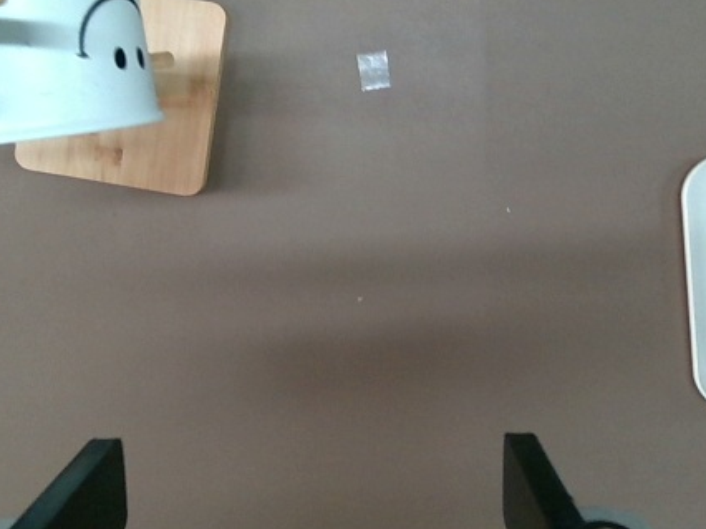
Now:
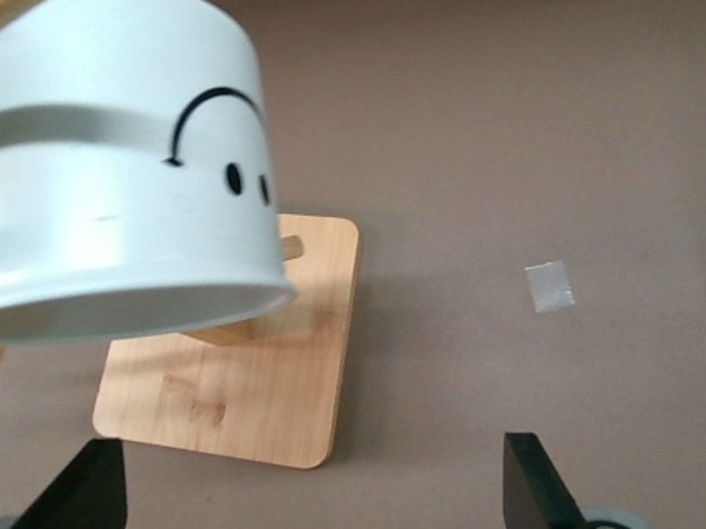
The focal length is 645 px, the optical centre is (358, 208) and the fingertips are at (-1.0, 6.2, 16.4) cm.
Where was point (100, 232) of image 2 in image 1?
[43, 102]
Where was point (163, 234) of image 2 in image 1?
[82, 102]
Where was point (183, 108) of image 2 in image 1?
[83, 16]
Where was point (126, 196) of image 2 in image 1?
[56, 80]
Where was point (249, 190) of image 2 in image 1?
[131, 63]
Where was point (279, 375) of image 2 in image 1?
[163, 128]
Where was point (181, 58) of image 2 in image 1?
out of view
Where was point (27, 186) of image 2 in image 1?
out of view
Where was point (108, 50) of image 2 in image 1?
out of view
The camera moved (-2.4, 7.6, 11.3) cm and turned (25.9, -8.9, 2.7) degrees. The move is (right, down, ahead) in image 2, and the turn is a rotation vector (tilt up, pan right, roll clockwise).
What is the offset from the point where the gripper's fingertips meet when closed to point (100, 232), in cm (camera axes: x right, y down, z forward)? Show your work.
In image 1: (43, 102)
Lens distortion: small
Corrected for the turn = (43, 102) rotated by (-25.9, 8.9, -2.7) degrees = (155, 410)
Disparity in y = 410 - 232 = 178 px
Pixels from centre = 410 - 208 = 202 px
Depth = (focal length * move down - pixels from centre * move ahead) / disparity = (645 * 7.6 - 202 * 11.3) / 178 = (4902 - 2282.6) / 178 = 2619.4 / 178 = 14.7 cm
Right of the camera = (x - centre x) * depth / focal length = (100 - 358) * 14.7 / 645 = -5.9 cm
Down from the camera = (y - centre y) * depth / focal length = (232 - 208) * 14.7 / 645 = 0.5 cm
From the fingertips = (right, down, depth) - fingertips = (-5.9, 0.5, 14.7) - (-1.0, 6.2, 16.4) = (-4.9, -5.7, -1.7) cm
Is that point where the fingertips would close? no
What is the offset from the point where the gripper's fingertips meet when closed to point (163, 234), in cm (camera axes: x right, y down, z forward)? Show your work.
In image 1: (82, 102)
Lens distortion: small
Corrected for the turn = (82, 102) rotated by (-25.9, 8.9, -2.7) degrees = (191, 409)
Disparity in y = 409 - 234 = 175 px
Pixels from centre = 409 - 208 = 201 px
Depth = (focal length * move down - pixels from centre * move ahead) / disparity = (645 * 7.6 - 201 * 11.3) / 175 = (4902 - 2271.3) / 175 = 2630.7 / 175 = 15.0 cm
Right of the camera = (x - centre x) * depth / focal length = (163 - 358) * 15.0 / 645 = -4.5 cm
Down from the camera = (y - centre y) * depth / focal length = (234 - 208) * 15.0 / 645 = 0.6 cm
From the fingertips = (right, down, depth) - fingertips = (-4.5, 0.6, 15.0) - (-1.0, 6.2, 16.4) = (-3.5, -5.6, -1.4) cm
Is that point where the fingertips would close? no
